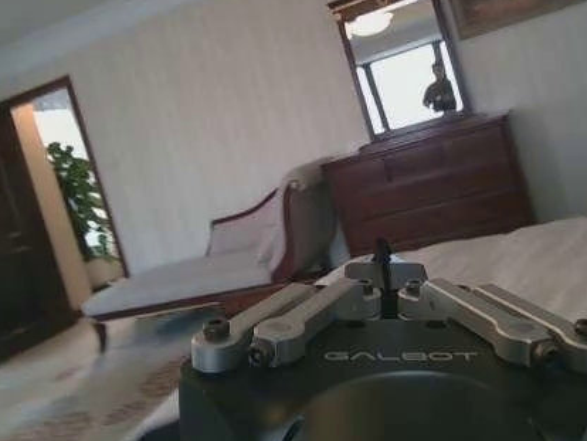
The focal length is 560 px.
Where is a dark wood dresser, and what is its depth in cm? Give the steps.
Location: (448, 182)
Edges: (339, 215), (519, 165)
Apparent size = √((519 - 339)² + (215 - 165)²) = 187 px
Real size ≈ 113.2 cm
Distance = focal length × real size / apparent size = 560 × 113.2 / 187 = 339.0 cm
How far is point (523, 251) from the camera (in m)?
1.47
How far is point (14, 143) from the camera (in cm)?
480.5
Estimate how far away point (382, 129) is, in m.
3.79
